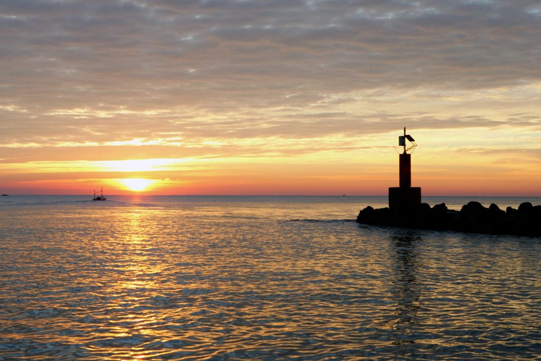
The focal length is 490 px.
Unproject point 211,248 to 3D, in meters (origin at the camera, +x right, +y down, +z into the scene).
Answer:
(-3.92, 4.47, 32.31)

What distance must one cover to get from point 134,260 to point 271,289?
1156cm

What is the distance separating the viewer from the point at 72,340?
11219 mm

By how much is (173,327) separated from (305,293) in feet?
18.4

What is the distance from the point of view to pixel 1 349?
1050 centimetres

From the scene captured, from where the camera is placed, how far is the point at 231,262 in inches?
976

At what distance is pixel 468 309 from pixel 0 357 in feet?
39.5

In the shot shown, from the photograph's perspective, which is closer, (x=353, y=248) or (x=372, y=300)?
(x=372, y=300)

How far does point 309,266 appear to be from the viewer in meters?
23.5

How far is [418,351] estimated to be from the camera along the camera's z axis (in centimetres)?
1055

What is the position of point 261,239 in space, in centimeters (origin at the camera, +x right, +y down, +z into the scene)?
(-74, 471, 3928)

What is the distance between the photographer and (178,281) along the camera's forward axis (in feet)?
63.5

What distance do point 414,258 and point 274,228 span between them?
2772cm

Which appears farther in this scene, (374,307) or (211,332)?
(374,307)

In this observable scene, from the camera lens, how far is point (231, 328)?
12320mm

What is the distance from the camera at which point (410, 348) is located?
35.2 feet

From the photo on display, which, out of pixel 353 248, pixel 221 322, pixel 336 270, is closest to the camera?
pixel 221 322

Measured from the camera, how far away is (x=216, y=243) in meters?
35.2

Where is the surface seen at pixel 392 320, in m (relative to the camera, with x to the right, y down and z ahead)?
(3.26, 3.75, 13.12)

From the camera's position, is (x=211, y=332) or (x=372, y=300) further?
(x=372, y=300)

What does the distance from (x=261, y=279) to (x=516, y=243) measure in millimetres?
22846

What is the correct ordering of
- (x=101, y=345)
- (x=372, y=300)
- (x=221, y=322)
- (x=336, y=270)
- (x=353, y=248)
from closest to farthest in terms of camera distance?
(x=101, y=345), (x=221, y=322), (x=372, y=300), (x=336, y=270), (x=353, y=248)

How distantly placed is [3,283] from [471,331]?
16.6 meters
